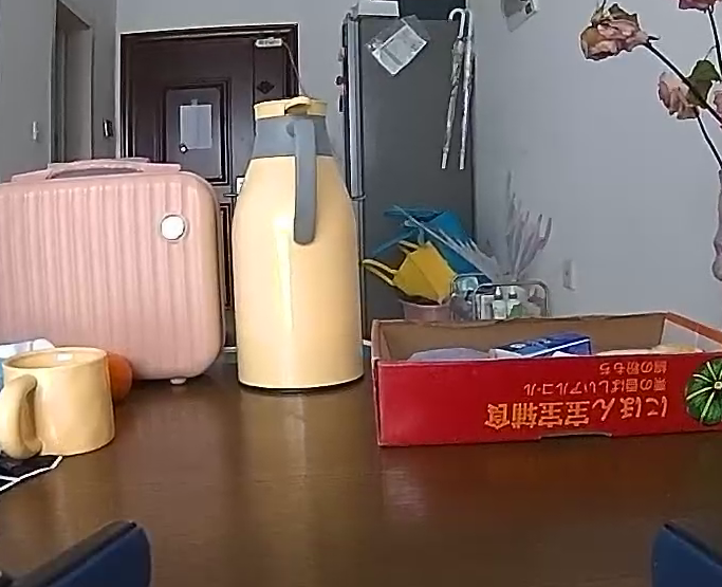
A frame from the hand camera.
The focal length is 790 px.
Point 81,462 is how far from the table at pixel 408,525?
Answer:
0.29 meters
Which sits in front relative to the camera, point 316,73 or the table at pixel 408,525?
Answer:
The table at pixel 408,525
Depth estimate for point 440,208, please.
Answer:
3.53 meters
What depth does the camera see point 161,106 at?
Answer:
5.05 meters
